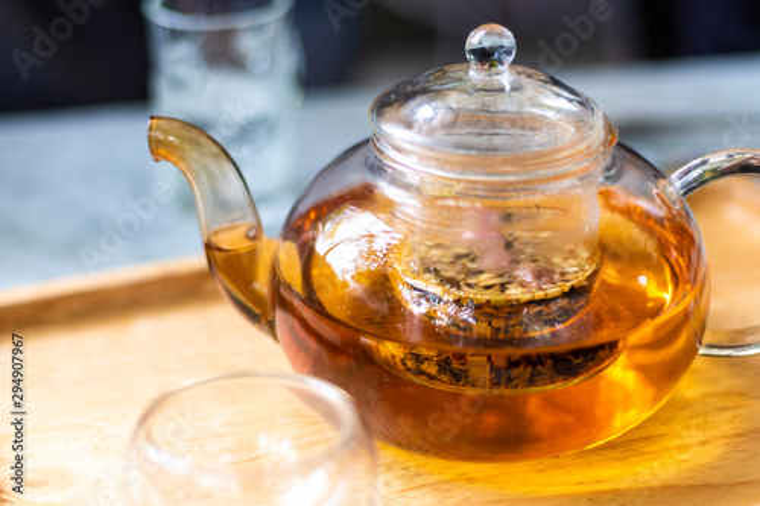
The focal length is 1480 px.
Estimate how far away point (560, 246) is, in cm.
44.3
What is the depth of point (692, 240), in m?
0.468
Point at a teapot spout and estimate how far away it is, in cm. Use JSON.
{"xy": [222, 216], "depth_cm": 48.8}
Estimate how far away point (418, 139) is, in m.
0.434
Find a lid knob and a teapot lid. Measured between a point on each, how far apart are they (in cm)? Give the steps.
Lid knob: at (490, 49), depth ~ 44.5 cm
Teapot lid: at (490, 119), depth ~ 43.6 cm
Gap across the image ~ 2.2 cm
Depth gap = 44.5 - 43.6 = 0.9 cm
Distance = sqrt(gap across the image**2 + depth gap**2) = sqrt(2.2**2 + 0.9**2) = 2.4 cm
